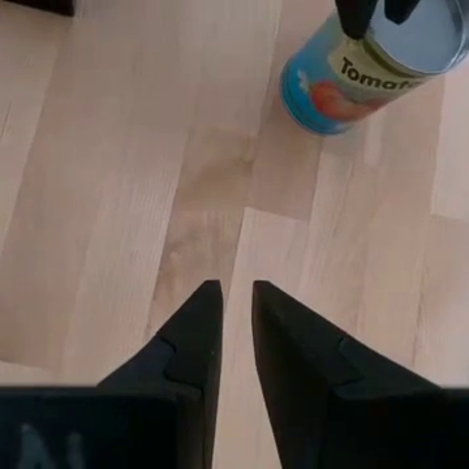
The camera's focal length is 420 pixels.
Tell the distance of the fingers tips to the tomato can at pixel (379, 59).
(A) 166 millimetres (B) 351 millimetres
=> (A) 166 millimetres
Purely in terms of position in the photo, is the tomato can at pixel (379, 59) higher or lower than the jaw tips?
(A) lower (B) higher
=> (B) higher
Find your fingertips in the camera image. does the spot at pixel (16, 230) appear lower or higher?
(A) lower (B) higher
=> (B) higher
